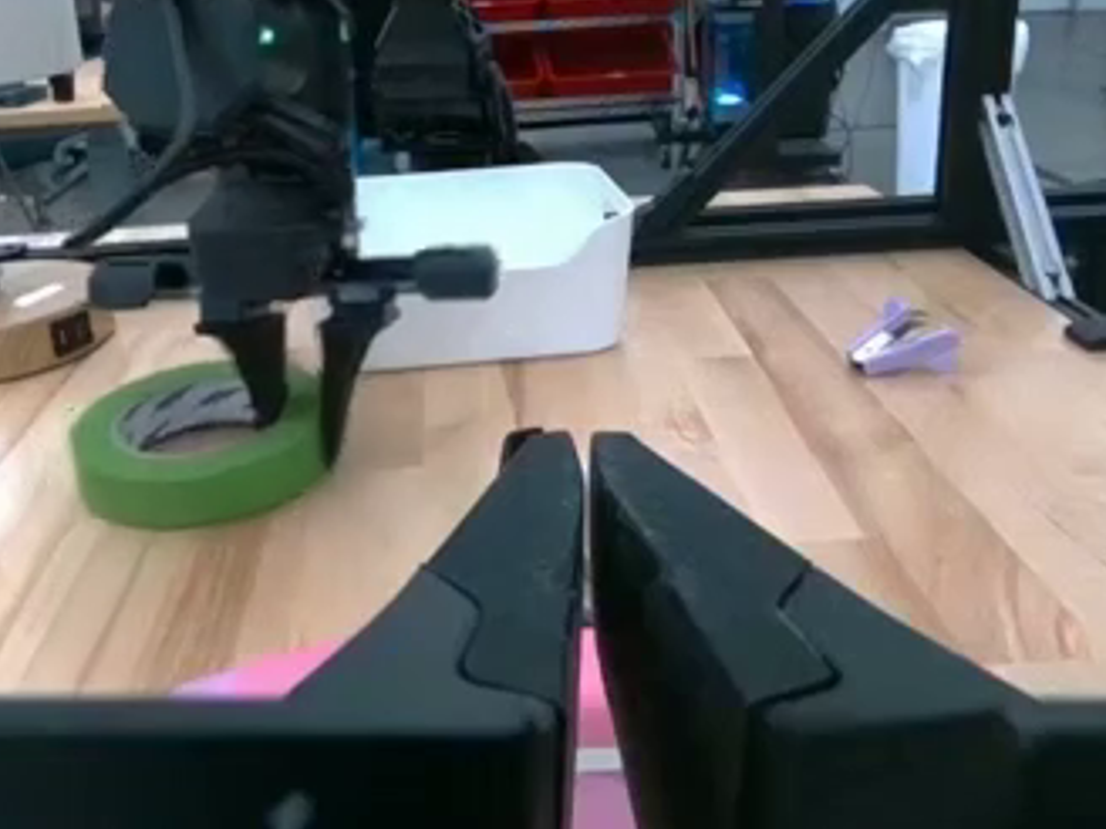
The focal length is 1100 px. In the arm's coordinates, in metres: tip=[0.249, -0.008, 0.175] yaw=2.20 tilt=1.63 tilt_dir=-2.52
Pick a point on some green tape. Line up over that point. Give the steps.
Green tape: at (153, 490)
Going straight down, the gripper lands: below the image
Error right in the image: about -0.157 m
Error up in the image: about 0.318 m
Image right, in the arm's axes = (cos(yaw), sin(yaw)) = (cos(2.20), sin(2.20)) = (-0.589, 0.808)
Image up, in the arm's axes = (-sin(yaw), cos(yaw)) = (-0.808, -0.589)
Move = error right * image right + error up * image up = -0.157 * (-0.589, 0.808) + 0.318 * (-0.808, -0.589) = (-0.164, -0.314) m
New position = tip + move = (0.249, -0.008) + (-0.164, -0.314) = (0.085, -0.322) m
Distance to move = sqrt((-0.164)^2 + (-0.314)^2) = 0.354 m
Lined up before the move (within 0.02 m)? 0.354 >= 0.02, so no
